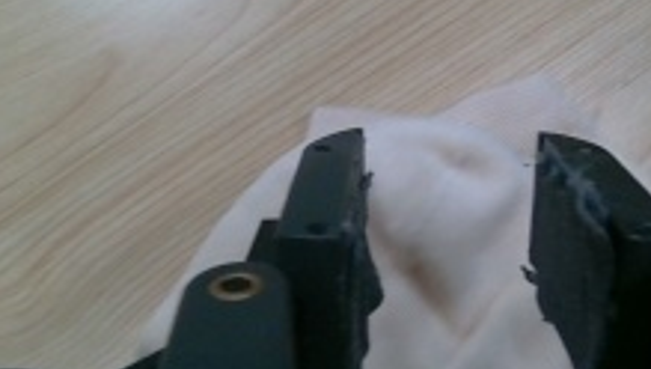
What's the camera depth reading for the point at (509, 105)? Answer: 16.5 centimeters.
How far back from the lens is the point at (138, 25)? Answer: 18.7 centimeters.
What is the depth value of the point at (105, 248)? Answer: 15.6 centimeters.
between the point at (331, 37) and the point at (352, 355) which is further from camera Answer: The point at (331, 37).
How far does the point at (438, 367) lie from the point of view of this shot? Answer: 13.1 centimeters.
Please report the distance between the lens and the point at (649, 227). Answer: 7.5 centimeters.
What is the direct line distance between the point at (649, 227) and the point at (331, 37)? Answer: 12.0 centimeters.
